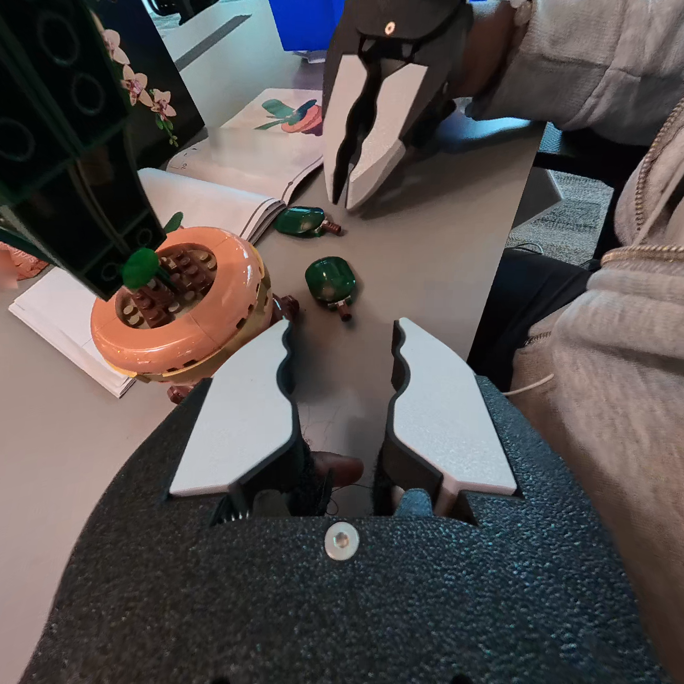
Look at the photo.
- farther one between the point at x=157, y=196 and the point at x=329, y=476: The point at x=157, y=196.
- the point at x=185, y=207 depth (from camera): 265 millimeters.
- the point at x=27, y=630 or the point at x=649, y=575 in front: The point at x=649, y=575.
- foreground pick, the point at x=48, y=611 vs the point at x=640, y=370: The point at x=640, y=370.
